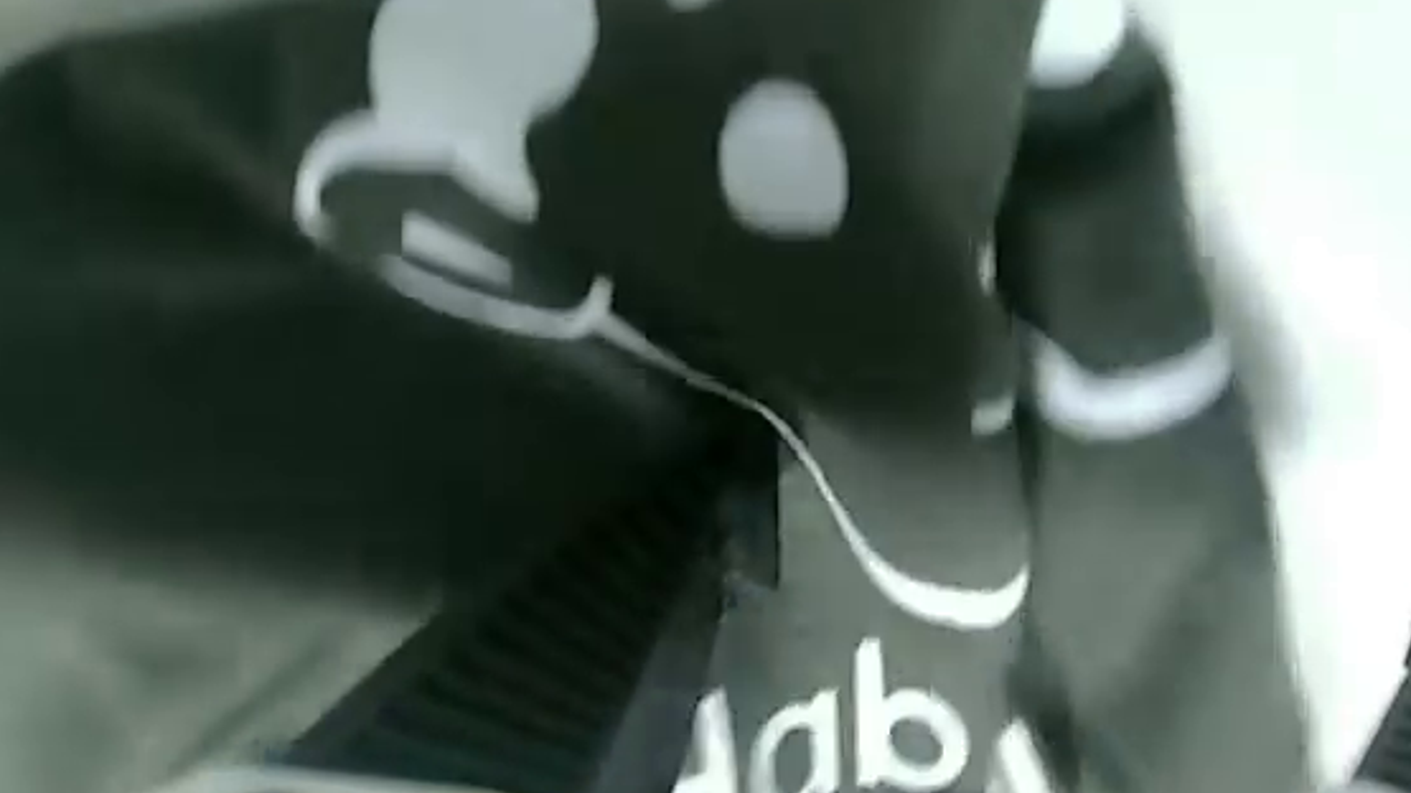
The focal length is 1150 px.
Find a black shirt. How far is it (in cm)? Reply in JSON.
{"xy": [832, 222], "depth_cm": 10.6}
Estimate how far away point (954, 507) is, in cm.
11.6
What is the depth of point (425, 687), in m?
0.088
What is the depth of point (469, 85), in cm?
10.3
